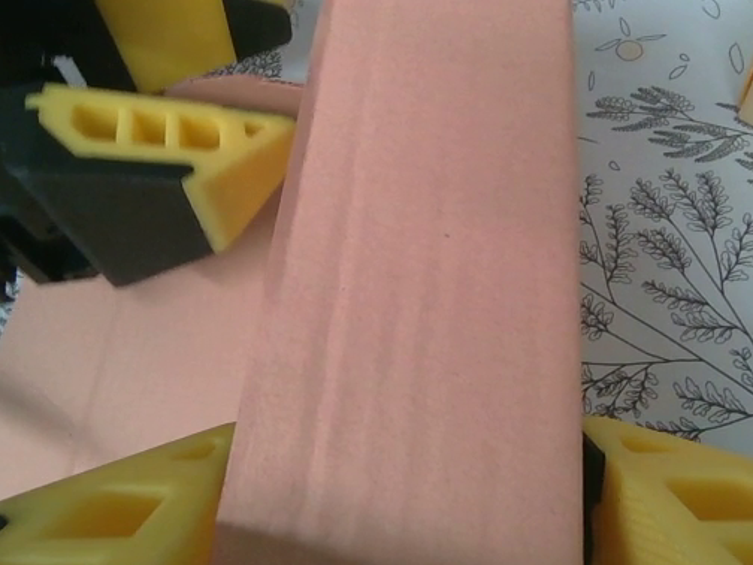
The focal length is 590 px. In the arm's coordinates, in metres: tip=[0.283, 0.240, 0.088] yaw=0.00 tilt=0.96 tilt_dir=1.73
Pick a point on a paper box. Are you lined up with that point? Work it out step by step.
Paper box: pixel (387, 344)
Where the gripper would land if it went straight down: (418, 446)
Error right in the picture ≈ 0.003 m
Error up in the picture ≈ 0.008 m
Picture right, in the arm's axes = (cos(yaw), sin(yaw)) = (cos(0.00), sin(0.00)) = (1.000, 0.000)
Picture up, in the arm's axes = (-sin(yaw), cos(yaw)) = (0.000, 1.000)
Move = error right · picture right + error up · picture up = 0.003 · (1.000, 0.000) + 0.008 · (0.000, 1.000) = (0.003, 0.008) m
Goal = tip + move = (0.283, 0.240) + (0.003, 0.008) = (0.286, 0.248) m
Length of the move = √(0.003² + 0.008²) = 0.009 m
Lined up (within 0.02 m)? 0.009 < 0.02, so yes
